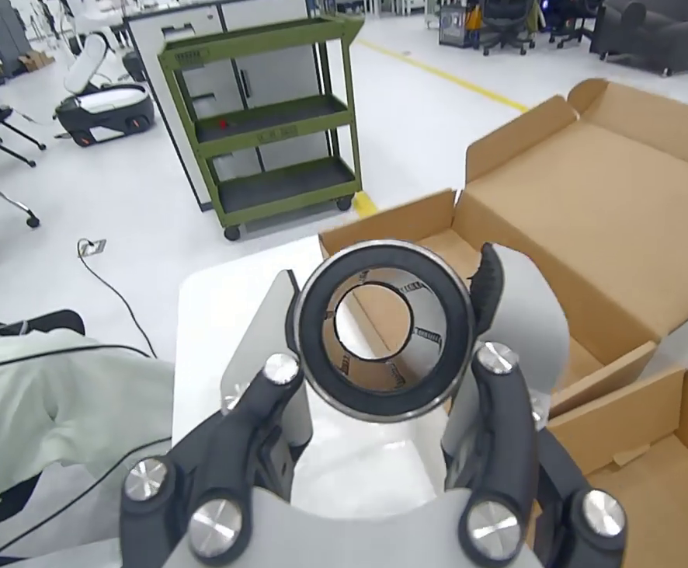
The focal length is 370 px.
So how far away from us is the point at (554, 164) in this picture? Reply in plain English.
Looks like 0.46 m.

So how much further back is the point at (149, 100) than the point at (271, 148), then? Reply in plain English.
Depth difference is 1.00 m.

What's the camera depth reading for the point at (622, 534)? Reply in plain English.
It's roughly 0.06 m from the lens.

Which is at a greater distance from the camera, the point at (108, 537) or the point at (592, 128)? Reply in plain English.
Probably the point at (108, 537).

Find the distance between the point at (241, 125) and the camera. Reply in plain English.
I'd estimate 1.44 m.

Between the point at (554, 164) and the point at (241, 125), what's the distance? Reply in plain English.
I get 1.27 m.

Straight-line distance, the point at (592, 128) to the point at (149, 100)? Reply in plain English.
Close to 3.09 m.

